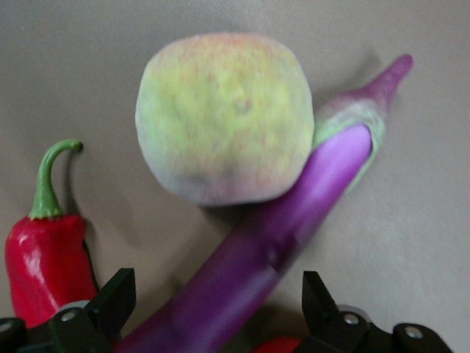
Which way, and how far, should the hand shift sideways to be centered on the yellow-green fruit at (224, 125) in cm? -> right by 0.6
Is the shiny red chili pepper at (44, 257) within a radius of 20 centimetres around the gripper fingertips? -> yes
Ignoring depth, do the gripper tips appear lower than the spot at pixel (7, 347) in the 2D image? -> no
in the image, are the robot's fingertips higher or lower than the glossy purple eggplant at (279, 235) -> lower
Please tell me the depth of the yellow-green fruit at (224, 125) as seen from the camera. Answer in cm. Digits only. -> 9.5
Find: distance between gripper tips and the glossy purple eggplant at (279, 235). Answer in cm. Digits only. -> 5.6
